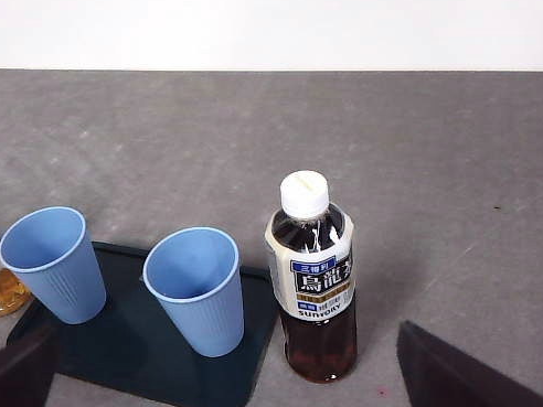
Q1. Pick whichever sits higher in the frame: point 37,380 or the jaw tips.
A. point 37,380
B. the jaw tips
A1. B.

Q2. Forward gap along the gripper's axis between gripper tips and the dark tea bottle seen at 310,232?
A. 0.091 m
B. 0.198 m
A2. B.

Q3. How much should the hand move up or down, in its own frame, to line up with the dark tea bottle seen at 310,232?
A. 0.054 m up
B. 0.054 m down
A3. B.

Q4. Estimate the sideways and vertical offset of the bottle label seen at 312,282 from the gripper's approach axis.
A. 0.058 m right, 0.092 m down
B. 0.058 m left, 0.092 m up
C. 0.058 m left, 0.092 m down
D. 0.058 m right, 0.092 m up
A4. A.

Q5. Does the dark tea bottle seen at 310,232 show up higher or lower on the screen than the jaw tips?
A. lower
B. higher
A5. B.

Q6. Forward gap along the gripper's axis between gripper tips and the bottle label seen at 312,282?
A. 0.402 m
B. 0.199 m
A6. B.

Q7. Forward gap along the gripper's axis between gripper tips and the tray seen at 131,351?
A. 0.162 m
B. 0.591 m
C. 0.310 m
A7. C.

